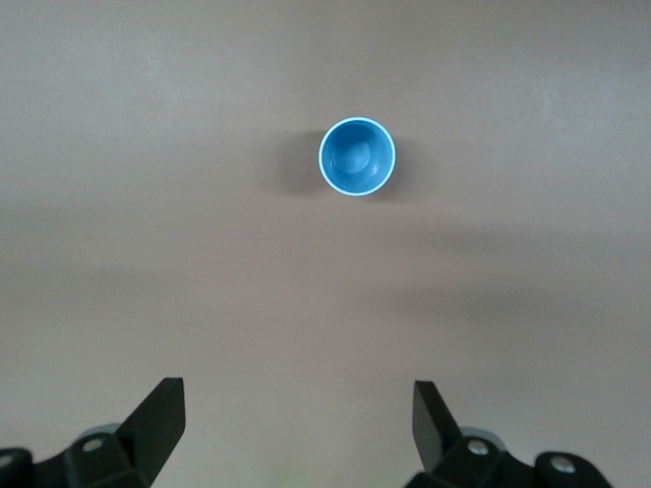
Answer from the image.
**Quick one: gripper-relative move to the cup at <357, 156>, all three components?
(1) 5.2 cm right, 13.4 cm down, 35.6 cm forward
(2) 5.2 cm left, 13.4 cm up, 35.6 cm forward
(3) 5.2 cm left, 13.4 cm down, 35.6 cm forward
(4) 5.2 cm right, 13.4 cm up, 35.6 cm forward**
4

